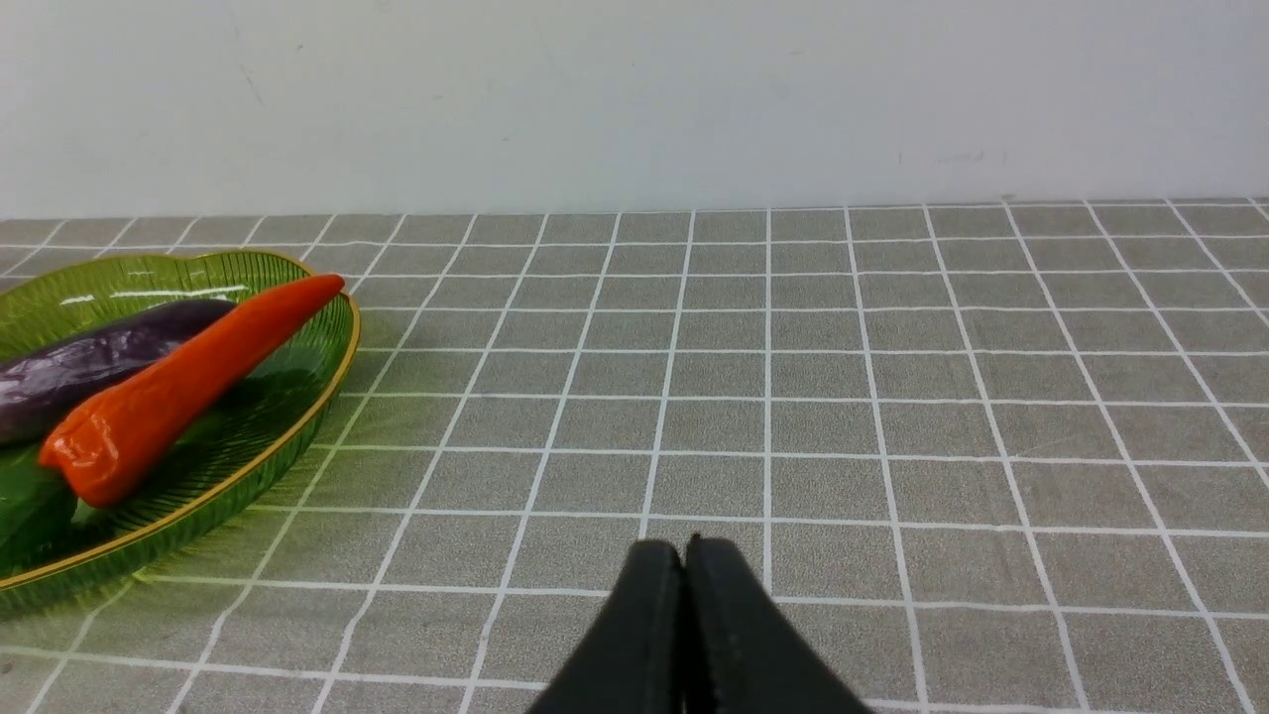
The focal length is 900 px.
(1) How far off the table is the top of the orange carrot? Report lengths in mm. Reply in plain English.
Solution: It reaches 44 mm.
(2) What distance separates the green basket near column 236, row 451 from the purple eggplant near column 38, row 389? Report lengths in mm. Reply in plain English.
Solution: Roughly 86 mm.
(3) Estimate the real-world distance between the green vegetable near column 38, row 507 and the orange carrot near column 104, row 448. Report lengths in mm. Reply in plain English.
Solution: My estimate is 32 mm.
